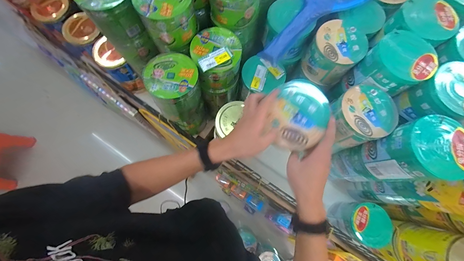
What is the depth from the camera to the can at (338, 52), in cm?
57.8
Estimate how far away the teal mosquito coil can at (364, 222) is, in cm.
71.0
